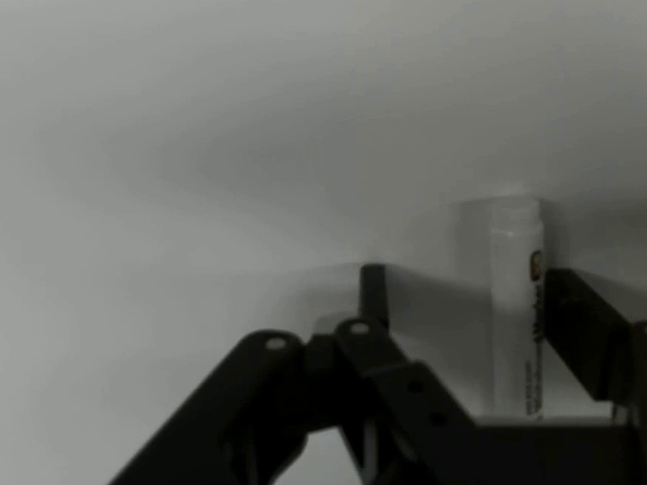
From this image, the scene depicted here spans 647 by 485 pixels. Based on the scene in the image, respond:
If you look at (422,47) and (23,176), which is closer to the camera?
(422,47)

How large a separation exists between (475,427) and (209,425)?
44 millimetres

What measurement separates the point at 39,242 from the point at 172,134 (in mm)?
57

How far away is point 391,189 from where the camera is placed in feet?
0.515

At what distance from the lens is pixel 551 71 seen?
13.9 cm

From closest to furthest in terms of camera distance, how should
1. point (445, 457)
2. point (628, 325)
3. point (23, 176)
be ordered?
point (445, 457)
point (628, 325)
point (23, 176)

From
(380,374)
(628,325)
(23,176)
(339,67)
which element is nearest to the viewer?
(380,374)

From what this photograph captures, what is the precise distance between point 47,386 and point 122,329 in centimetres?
3.9

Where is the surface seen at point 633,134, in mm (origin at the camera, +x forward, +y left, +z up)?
(143, -84, 29)

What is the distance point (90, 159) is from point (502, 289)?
12.4cm

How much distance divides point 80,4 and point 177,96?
0.107 ft

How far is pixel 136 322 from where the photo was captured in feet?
0.606

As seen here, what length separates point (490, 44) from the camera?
13.9cm

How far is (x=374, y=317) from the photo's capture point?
5.20 inches

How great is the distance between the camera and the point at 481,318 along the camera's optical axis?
16.9 cm

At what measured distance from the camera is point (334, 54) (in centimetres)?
14.5

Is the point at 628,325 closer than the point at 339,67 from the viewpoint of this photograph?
Yes

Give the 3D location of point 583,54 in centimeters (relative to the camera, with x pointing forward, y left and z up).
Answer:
(13.7, -6.8, 4.9)

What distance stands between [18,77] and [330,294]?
0.106 m

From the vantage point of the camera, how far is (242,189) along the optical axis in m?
0.162

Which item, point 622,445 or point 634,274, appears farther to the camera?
point 634,274

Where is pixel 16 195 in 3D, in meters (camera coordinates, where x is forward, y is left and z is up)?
(0.172, 0.091, 0.014)

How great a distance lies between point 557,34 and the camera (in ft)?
0.445
